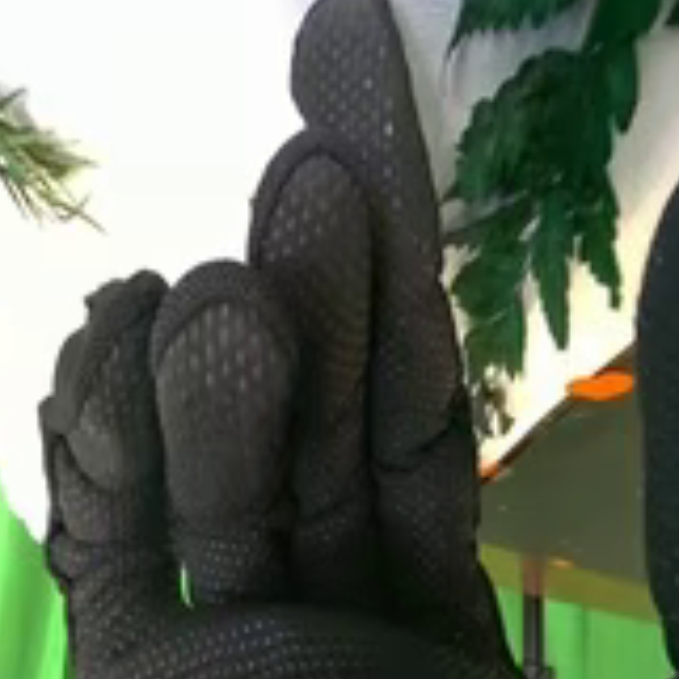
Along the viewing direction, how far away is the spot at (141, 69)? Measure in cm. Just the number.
11.2
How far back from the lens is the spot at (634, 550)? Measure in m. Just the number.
0.336
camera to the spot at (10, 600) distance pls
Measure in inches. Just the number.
46.9
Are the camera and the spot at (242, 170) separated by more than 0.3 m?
No
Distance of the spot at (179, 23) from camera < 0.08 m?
No
